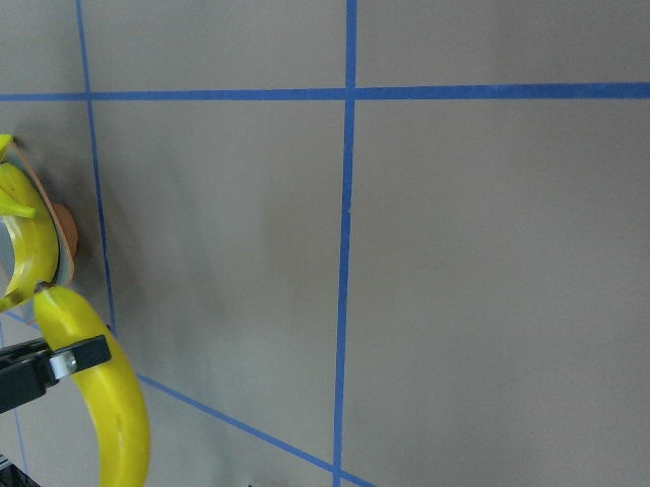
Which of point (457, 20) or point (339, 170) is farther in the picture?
point (339, 170)

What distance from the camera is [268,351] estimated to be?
21.11 inches

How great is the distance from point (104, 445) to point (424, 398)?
0.283 meters

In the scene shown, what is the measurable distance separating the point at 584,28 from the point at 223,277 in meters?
0.420

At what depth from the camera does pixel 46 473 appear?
0.967 meters

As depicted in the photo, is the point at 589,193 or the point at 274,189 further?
the point at 274,189

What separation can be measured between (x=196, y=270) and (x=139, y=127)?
0.189 metres

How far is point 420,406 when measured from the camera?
44.0cm

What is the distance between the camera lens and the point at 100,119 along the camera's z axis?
2.017 ft

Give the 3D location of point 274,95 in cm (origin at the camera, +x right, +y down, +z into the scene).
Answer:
(-4.9, -14.2, 45.5)

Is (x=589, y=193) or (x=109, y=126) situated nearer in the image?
(x=589, y=193)

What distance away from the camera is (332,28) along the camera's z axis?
405mm

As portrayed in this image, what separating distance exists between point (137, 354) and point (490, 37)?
0.614m

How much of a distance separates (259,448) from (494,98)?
479mm

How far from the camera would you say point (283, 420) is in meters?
0.546

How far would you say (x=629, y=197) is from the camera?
0.314 m

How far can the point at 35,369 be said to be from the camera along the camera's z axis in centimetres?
33.7

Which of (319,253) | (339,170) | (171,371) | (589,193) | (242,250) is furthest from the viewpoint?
(171,371)

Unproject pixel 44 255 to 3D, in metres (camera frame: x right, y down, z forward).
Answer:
(-0.398, 0.019, 0.662)

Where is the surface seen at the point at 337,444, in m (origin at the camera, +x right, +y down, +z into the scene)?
(0.013, 0.221, 0.509)

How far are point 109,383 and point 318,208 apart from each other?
237 millimetres

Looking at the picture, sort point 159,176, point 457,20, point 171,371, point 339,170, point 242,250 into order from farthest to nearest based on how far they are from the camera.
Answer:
point 171,371
point 159,176
point 242,250
point 339,170
point 457,20

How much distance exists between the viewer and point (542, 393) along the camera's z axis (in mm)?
375
